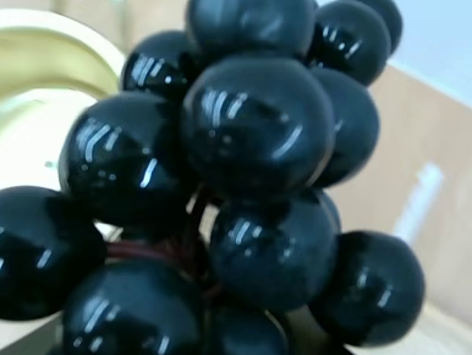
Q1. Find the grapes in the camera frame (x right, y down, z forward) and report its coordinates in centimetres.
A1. (-0.2, 0.0, 7.5)

